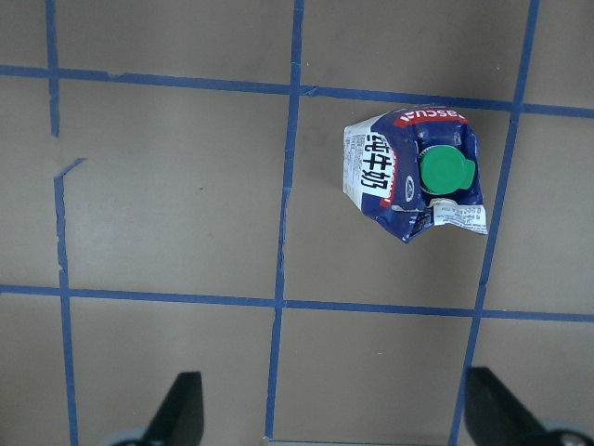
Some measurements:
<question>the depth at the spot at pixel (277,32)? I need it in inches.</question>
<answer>17.0 in</answer>
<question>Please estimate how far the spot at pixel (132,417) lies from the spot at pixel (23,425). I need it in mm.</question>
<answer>136 mm</answer>
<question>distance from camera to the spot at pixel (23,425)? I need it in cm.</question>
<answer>53.1 cm</answer>
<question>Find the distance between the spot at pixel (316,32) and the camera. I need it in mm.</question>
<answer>432 mm</answer>
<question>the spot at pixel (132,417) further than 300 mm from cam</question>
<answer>Yes</answer>
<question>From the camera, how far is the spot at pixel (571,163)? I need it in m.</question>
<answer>0.474 m</answer>
